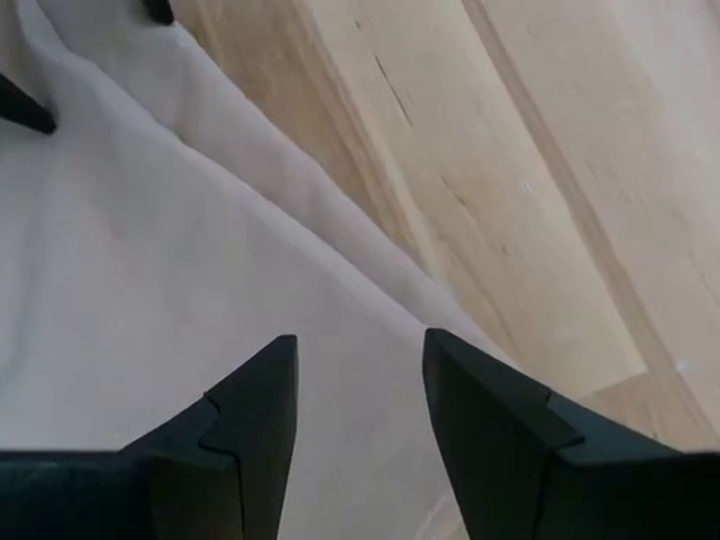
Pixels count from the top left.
Judging by eye, the surface at (98, 243) is 157 mm from the camera.
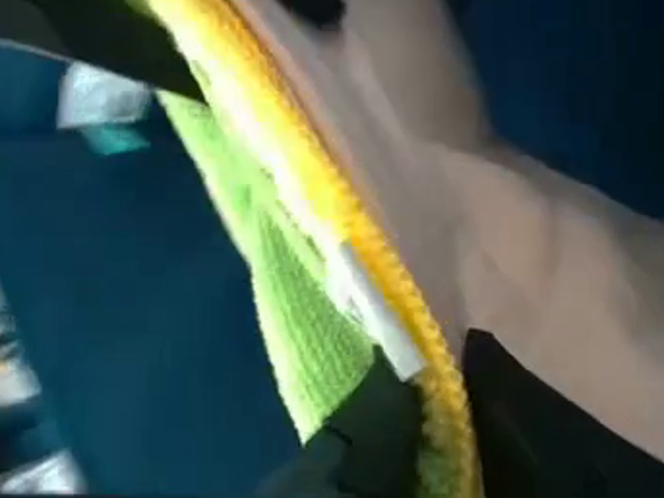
Judging by eye, the surface at (390, 398) is 78 mm from the camera.
